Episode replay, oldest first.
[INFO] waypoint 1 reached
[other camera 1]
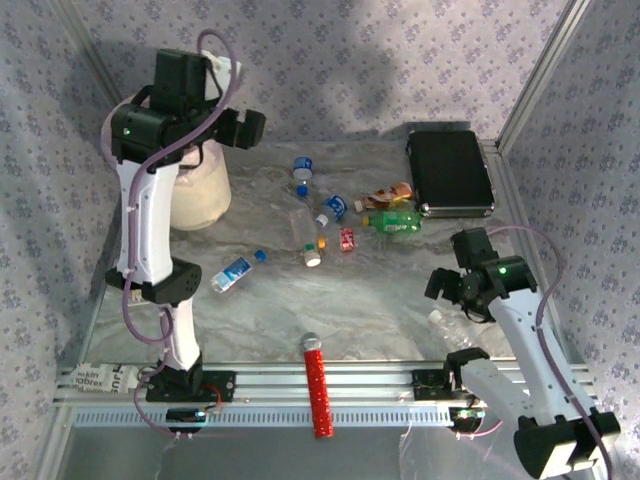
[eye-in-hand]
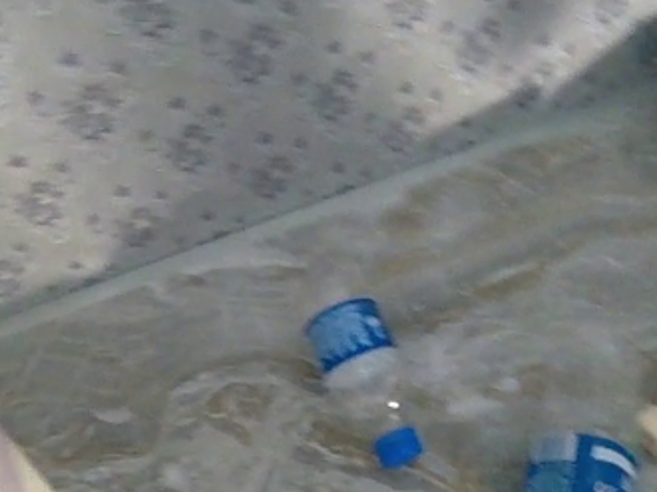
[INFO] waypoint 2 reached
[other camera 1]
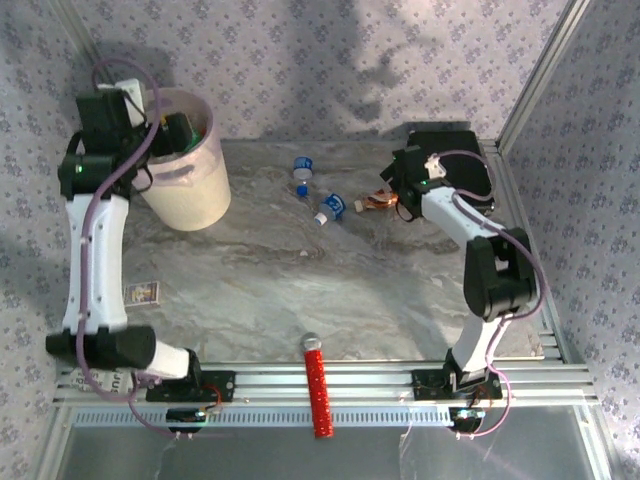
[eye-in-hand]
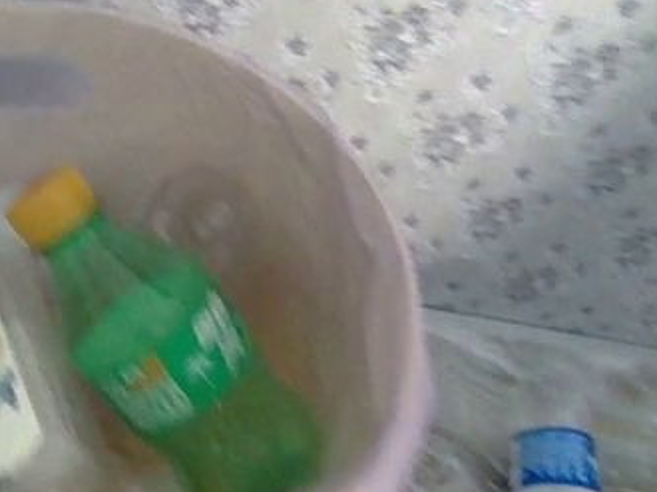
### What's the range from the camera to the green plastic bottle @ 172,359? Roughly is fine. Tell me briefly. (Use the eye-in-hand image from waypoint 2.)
265 mm.

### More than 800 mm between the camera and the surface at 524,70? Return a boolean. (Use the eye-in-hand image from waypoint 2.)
false

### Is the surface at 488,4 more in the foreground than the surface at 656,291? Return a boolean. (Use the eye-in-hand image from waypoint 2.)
true

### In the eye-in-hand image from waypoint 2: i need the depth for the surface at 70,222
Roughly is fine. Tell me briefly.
Around 261 mm.

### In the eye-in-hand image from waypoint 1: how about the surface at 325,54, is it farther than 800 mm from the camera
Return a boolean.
false

